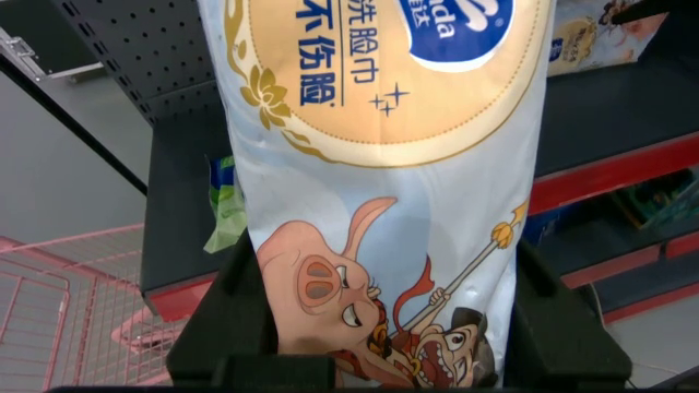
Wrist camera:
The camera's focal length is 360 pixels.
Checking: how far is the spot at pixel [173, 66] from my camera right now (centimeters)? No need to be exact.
51 cm.

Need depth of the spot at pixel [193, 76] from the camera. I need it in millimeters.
It's about 532 mm away.

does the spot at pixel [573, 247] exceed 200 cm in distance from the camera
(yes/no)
No.

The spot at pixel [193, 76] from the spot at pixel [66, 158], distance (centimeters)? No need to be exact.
Roughly 200 cm in a straight line.

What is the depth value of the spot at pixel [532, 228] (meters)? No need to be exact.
The camera is 0.72 m from the spot at pixel [532, 228].

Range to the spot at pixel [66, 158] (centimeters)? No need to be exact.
Around 201 cm.

